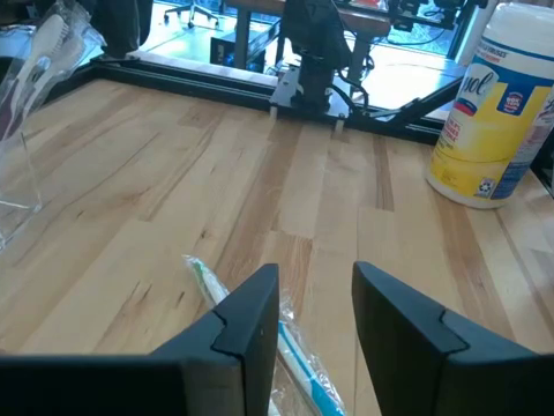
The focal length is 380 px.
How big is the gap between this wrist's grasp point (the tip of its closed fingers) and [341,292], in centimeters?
21.5

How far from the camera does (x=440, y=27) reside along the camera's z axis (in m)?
1.668

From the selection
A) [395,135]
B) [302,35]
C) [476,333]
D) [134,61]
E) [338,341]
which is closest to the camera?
[476,333]

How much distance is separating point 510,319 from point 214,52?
7.651 feet

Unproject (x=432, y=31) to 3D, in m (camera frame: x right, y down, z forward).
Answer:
(0.767, -0.869, 1.823)

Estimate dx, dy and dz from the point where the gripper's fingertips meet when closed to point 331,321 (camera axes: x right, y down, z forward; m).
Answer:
(0.030, 0.068, 0.179)

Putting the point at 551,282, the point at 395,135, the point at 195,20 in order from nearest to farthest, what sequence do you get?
the point at 551,282
the point at 395,135
the point at 195,20

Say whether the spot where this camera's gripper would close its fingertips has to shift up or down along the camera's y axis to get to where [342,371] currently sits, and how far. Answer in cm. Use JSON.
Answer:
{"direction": "down", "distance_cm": 9.3}

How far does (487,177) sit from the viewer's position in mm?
421

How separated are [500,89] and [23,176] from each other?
497mm

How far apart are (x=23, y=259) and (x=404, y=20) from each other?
196.4 cm

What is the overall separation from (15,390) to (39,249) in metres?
0.324

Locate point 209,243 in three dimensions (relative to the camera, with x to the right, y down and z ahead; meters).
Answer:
(-0.061, 0.032, 0.342)

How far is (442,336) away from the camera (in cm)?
6.3

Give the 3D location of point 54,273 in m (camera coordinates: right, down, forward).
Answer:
(-0.173, 0.051, 0.292)

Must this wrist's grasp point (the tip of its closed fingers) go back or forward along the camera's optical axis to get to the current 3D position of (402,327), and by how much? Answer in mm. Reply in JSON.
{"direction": "back", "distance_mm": 38}

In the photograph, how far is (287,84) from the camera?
629mm

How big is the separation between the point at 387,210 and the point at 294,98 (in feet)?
0.868

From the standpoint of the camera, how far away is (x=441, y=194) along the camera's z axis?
1.528 ft

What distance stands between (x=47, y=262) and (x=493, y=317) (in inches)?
14.61

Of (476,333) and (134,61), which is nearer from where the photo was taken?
(476,333)

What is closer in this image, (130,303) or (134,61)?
(130,303)

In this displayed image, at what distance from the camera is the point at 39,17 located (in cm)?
30.2

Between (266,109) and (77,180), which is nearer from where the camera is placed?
(77,180)

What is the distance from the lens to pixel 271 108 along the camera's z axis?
58.9 cm

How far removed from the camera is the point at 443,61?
146.63 inches

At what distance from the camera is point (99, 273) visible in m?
0.298
